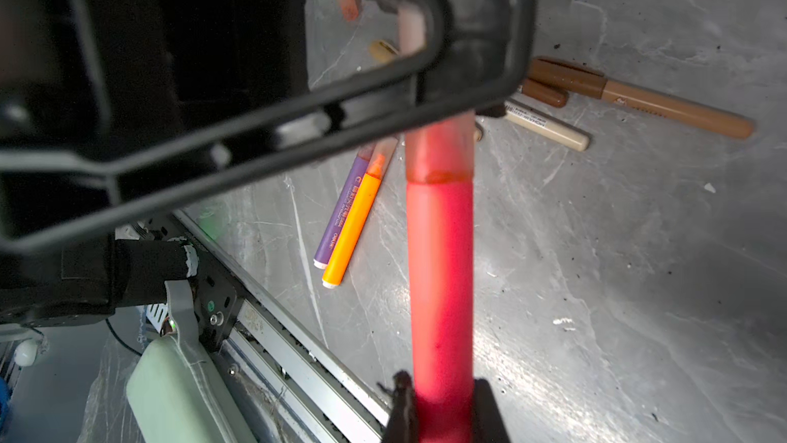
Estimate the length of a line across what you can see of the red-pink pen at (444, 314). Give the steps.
Physical size ≈ 1.4 cm
Edge pixels: (411, 314), (472, 314)
Size in pixels = 472 - 411 = 61 px
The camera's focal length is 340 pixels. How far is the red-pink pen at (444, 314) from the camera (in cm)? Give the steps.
Depth = focal length × physical size / size in pixels = 340 × 1.4 / 61 = 7.8 cm
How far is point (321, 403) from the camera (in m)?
0.293
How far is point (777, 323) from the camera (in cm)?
17.9
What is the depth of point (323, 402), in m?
0.292
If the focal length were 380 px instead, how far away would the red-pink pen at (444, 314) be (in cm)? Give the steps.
Depth = focal length × physical size / size in pixels = 380 × 1.4 / 61 = 8.7 cm
